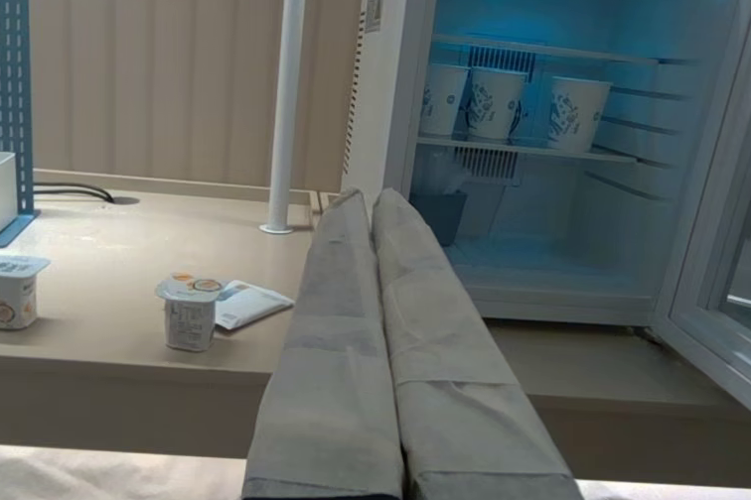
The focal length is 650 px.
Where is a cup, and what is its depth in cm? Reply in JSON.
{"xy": [579, 94], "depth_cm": 79.7}
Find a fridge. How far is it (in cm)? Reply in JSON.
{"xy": [646, 119], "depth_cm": 80.2}
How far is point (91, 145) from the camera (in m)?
1.24
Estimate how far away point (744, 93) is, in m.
0.66
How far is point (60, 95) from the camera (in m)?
1.21
